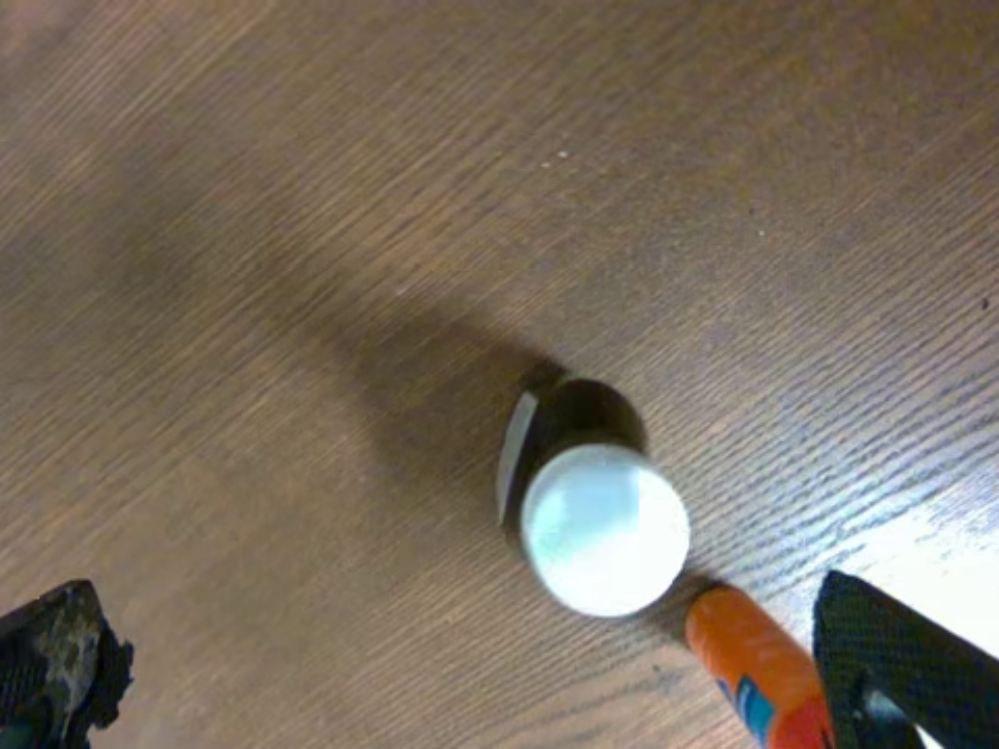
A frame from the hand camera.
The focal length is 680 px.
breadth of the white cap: 1.3 in.
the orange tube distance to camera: 7.3 in.
